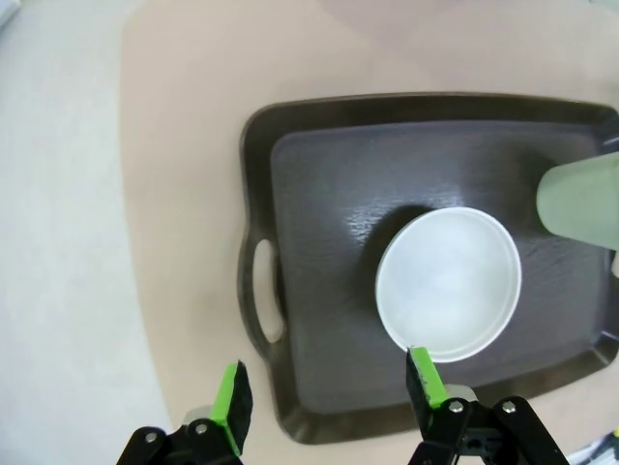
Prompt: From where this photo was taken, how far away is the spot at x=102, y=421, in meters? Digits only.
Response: 0.319

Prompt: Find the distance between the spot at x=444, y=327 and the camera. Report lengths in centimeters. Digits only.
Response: 28.5

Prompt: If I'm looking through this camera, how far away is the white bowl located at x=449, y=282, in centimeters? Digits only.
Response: 28.3

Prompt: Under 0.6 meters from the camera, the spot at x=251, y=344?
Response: Yes.

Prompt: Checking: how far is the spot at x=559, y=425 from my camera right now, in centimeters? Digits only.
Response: 36.2

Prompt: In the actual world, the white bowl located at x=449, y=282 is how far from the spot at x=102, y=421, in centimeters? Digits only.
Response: 39.9

